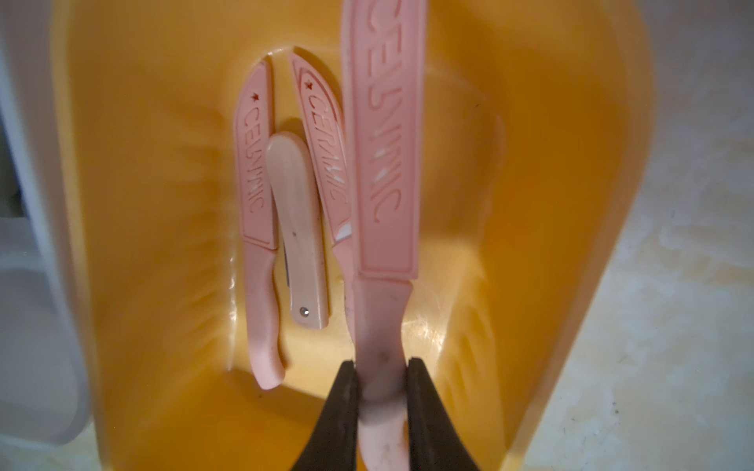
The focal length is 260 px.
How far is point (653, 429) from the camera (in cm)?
14.9
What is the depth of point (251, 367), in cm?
18.2
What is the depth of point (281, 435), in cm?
17.8
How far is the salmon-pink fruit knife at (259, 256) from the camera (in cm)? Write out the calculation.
Physical span ≈ 17.5 cm
Edge pixels: (251, 74), (265, 388)
Span in pixels = √((265 - 251)² + (388 - 74)²) = 314 px
Distance from the camera = focal length × physical span / span in pixels = 260 × 17.5 / 314 = 14.5 cm
